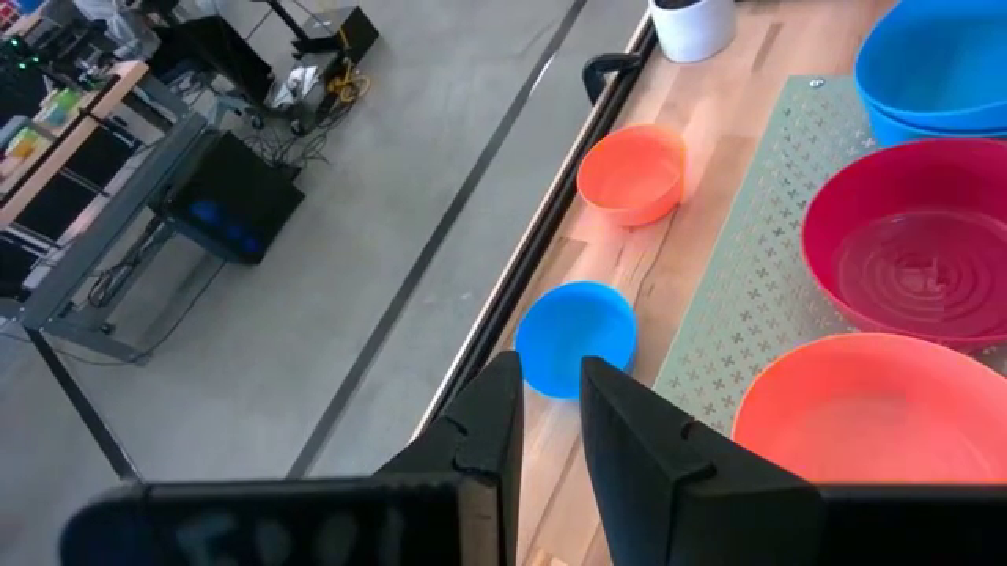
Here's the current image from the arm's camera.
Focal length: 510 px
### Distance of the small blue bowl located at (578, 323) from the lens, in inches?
About 20.6 in

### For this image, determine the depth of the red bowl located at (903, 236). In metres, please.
About 0.289 m

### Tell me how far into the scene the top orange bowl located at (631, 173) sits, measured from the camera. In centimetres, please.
About 59.3 cm

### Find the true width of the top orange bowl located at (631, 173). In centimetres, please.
About 11.5 cm

